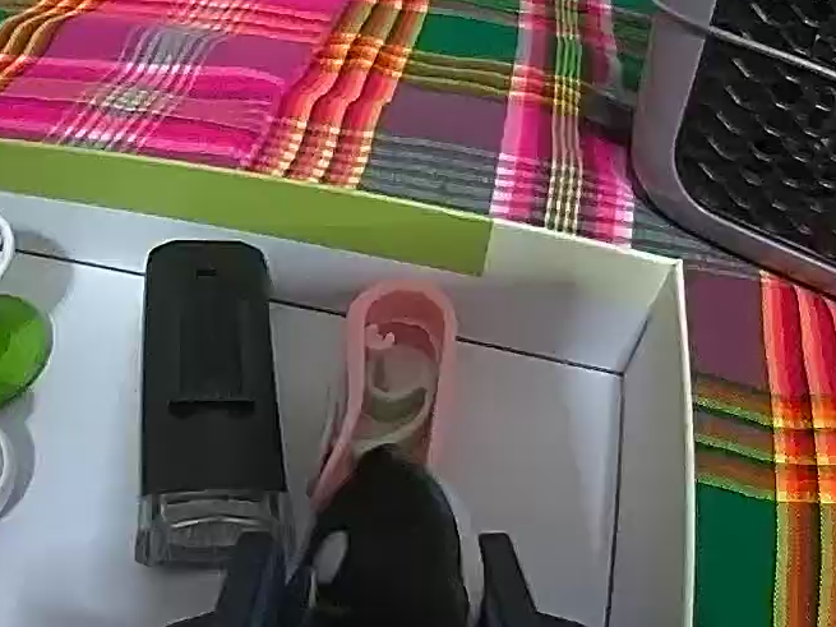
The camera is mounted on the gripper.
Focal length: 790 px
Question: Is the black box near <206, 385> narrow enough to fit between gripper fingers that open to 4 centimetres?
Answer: Yep

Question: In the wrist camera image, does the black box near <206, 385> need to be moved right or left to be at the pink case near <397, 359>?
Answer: Right

